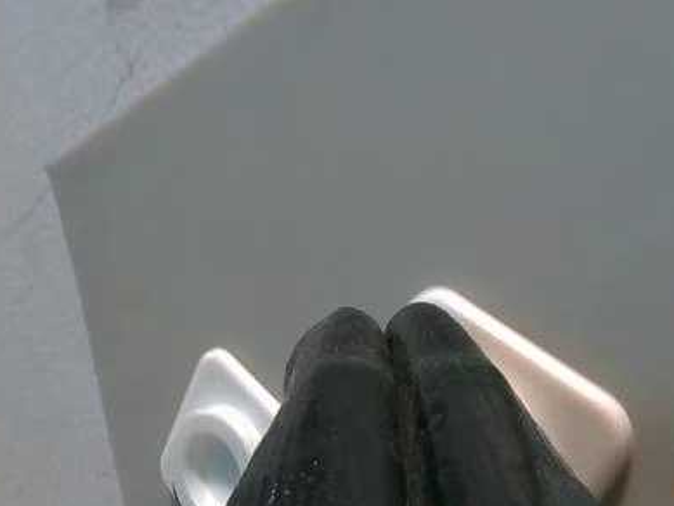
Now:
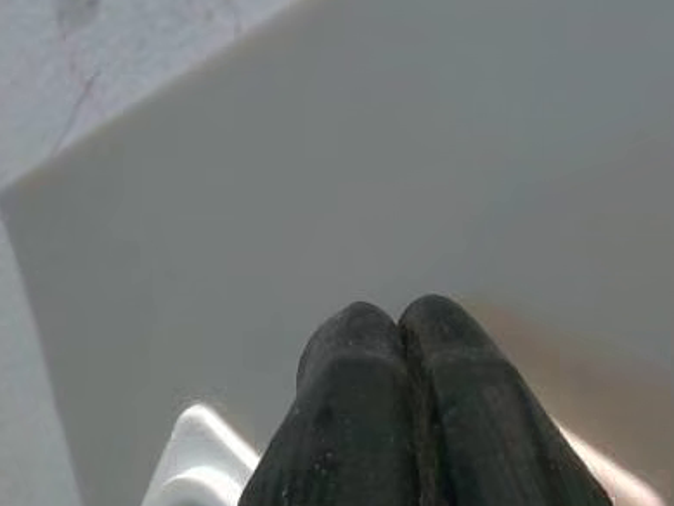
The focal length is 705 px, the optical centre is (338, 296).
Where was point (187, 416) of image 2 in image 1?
[208, 359]
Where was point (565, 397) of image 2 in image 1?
[542, 319]
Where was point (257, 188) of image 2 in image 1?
[276, 148]
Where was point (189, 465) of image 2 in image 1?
[208, 402]
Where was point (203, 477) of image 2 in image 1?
[220, 413]
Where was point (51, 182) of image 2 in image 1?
[95, 157]
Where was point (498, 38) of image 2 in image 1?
[485, 0]
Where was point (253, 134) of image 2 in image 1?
[274, 100]
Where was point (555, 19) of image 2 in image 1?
out of view
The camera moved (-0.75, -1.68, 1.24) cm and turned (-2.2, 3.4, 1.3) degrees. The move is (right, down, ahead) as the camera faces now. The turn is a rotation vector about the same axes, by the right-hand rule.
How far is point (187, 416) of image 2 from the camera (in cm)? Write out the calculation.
In image 1: (208, 359)
Lens distortion: small
Without the rotation = (208, 359) rotated by (2.2, -3.4, -1.3) degrees = (166, 336)
Disparity in y = 336 - 416 = -80 px
Pixels from centre = 336 - 296 = 40 px
Depth = (focal length · move down - pixels from centre · move ahead) / disparity = (705 · (-1.68) - 40 · 1.24) / (-80) = (-1184.4 - 49.6) / (-80) = -1234 / (-80) = 15.4 cm
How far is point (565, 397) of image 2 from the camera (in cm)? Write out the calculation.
In image 1: (542, 319)
Lens distortion: small
Without the rotation = (542, 319) rotated by (2.2, -3.4, -1.3) degrees = (497, 288)
Disparity in y = 288 - 397 = -109 px
Pixels from centre = 288 - 296 = -8 px
Depth = (focal length · move down - pixels from centre · move ahead) / disparity = (705 · (-1.68) - (-8) · 1.24) / (-109) = (-1184.4 - (-9.92)) / (-109) = -1174.48 / (-109) = 10.8 cm
